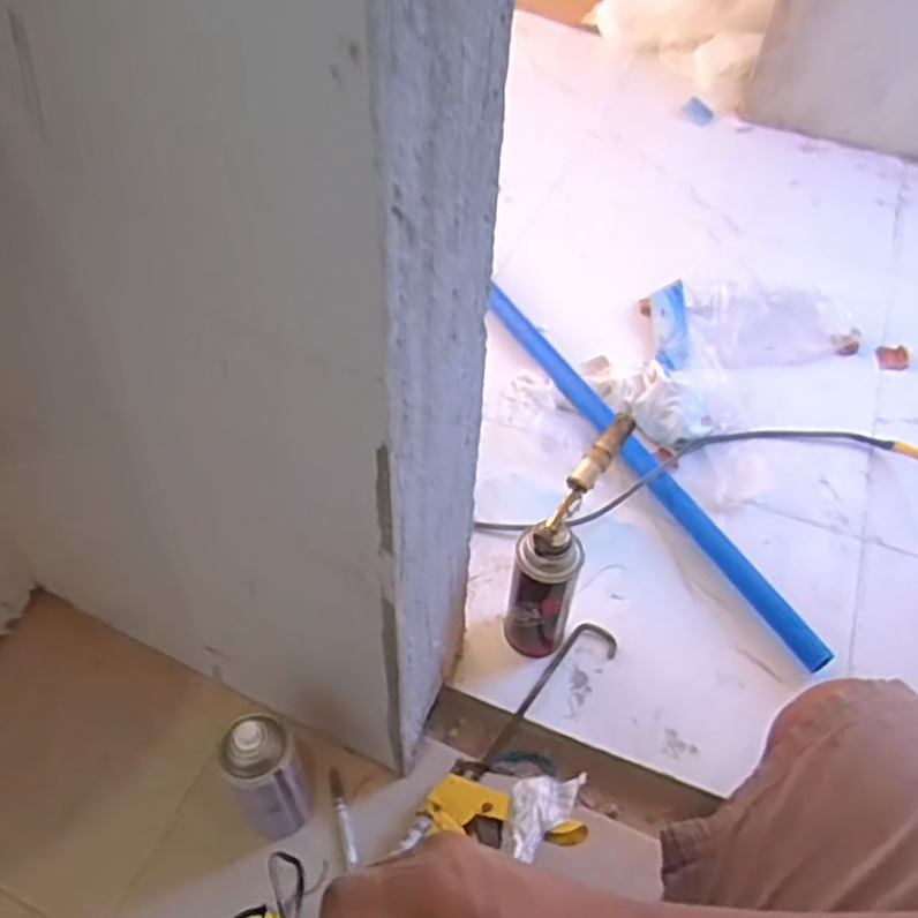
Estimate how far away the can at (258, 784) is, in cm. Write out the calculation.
Edge pixels: (241, 716), (286, 837)
Real size ≈ 11.6 cm
Apparent size = √((286 - 241)² + (837 - 716)²) = 129 px
Focal length ≈ 810 px
Depth = focal length × real size / apparent size = 810 × 11.6 / 129 = 72.8 cm
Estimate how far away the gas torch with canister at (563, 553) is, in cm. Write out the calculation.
Edge pixels: (619, 413), (537, 658)
Real size ≈ 26.6 cm
Apparent size = √((619 - 537)² + (658 - 413)²) = 258 px
Depth = focal length × real size / apparent size = 810 × 26.6 / 258 = 83.5 cm
